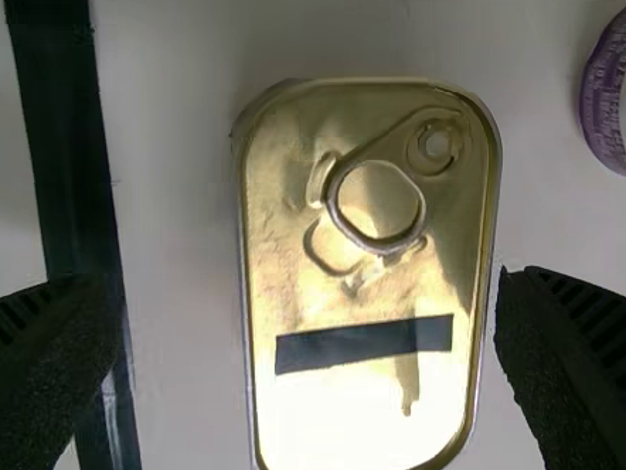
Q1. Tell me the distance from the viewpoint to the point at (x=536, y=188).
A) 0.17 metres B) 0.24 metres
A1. A

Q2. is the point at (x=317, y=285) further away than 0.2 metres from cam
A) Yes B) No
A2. B

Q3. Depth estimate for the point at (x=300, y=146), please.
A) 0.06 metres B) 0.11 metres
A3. B

